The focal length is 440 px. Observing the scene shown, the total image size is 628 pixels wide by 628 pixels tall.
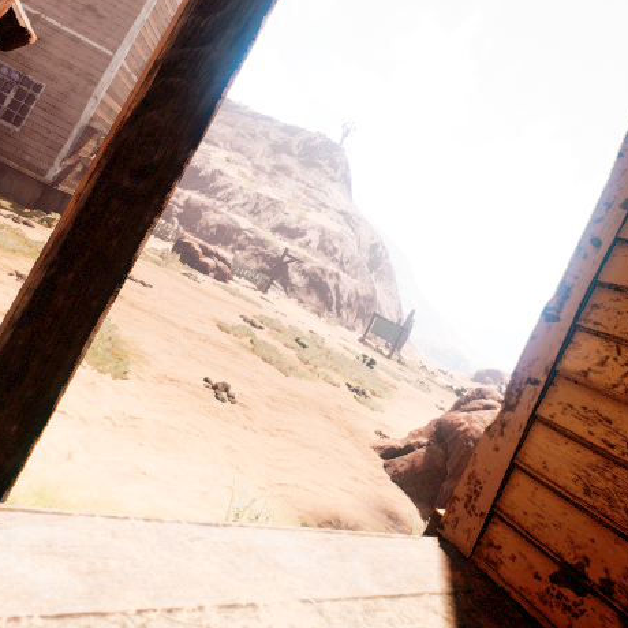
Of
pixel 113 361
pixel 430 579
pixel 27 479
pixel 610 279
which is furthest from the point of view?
pixel 113 361

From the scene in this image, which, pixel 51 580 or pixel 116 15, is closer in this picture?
pixel 51 580

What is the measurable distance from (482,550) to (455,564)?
178 mm

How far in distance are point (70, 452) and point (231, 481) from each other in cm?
125

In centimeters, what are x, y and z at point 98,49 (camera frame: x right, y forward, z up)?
(-610, 1190, 752)

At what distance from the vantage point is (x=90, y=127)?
493 inches

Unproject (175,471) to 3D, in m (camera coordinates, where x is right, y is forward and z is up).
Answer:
(-1.05, 3.53, -1.18)

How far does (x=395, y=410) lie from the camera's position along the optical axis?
1110 centimetres

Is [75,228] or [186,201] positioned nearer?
[75,228]

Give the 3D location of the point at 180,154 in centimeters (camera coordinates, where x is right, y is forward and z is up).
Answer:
(-31, 98, 37)

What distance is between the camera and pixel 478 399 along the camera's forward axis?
7135mm

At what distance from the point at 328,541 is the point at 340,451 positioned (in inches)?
179

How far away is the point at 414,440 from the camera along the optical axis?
662 cm

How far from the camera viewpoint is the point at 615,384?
1.69 meters

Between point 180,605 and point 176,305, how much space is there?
9609 millimetres

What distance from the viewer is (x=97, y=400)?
12.9 feet

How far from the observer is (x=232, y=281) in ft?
78.5

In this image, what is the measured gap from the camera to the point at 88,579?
0.93 metres

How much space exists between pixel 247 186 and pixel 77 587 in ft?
130

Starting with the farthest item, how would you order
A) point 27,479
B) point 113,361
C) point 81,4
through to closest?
point 81,4
point 113,361
point 27,479

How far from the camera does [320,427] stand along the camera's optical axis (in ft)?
21.5

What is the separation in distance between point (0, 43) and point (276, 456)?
4055mm

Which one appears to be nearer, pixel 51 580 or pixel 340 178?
pixel 51 580
